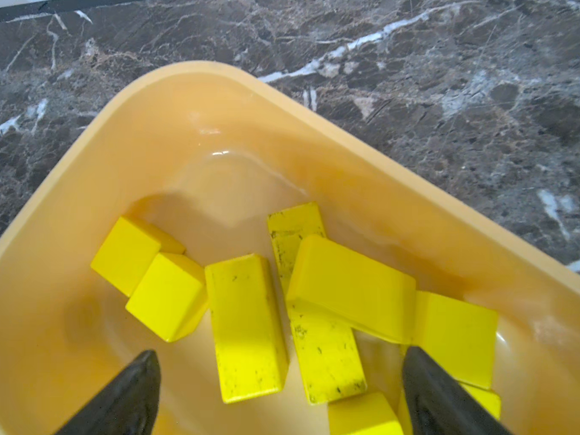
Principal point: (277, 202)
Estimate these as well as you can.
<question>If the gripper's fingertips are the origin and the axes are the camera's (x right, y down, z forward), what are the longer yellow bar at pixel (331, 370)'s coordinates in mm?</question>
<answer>(24, 26, 43)</answer>
